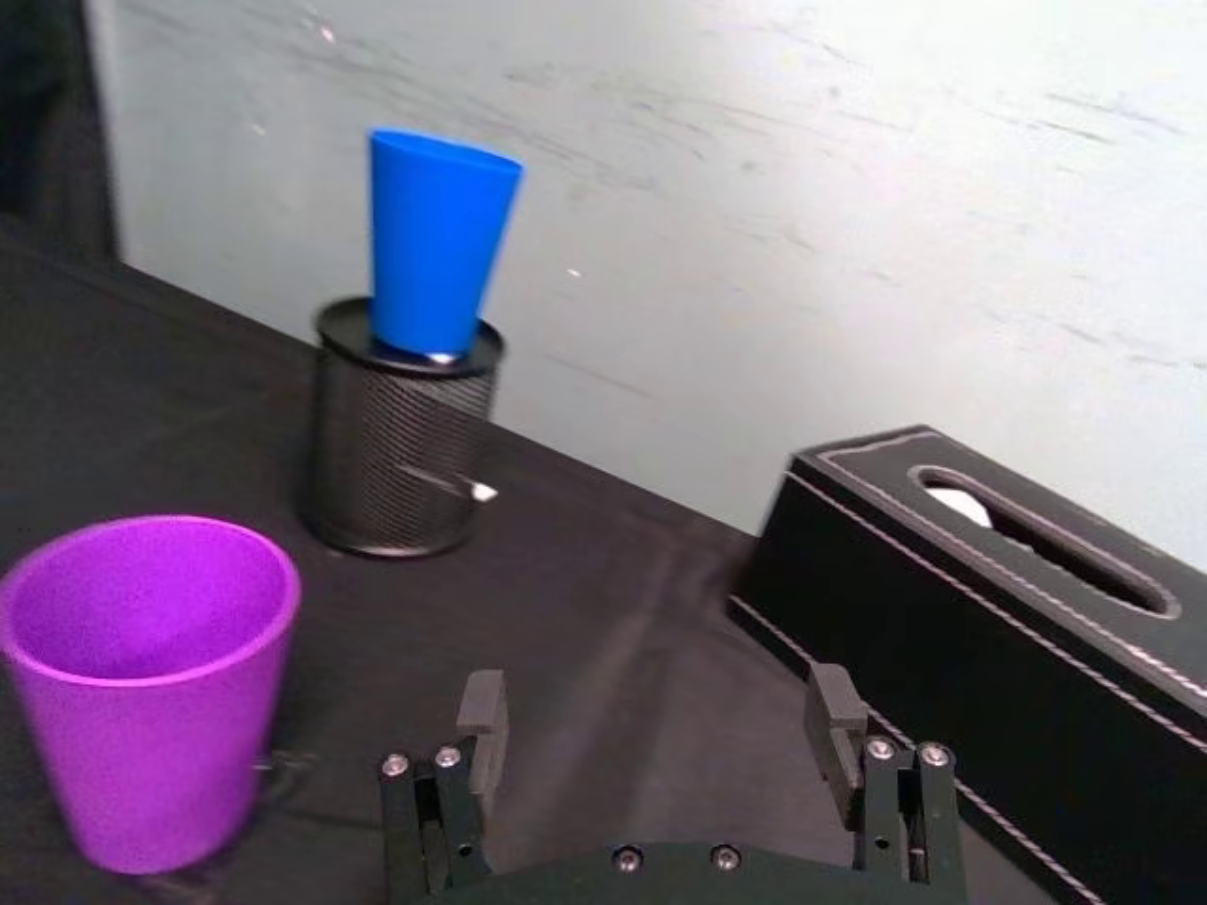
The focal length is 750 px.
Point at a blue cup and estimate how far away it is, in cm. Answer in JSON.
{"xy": [438, 234], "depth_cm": 28.6}
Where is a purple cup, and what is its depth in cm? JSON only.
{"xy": [153, 681], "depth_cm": 15.5}
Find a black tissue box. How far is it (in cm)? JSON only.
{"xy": [1019, 604], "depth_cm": 25.8}
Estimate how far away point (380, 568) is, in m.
0.334
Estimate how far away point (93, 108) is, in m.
0.860
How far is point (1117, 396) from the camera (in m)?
0.569
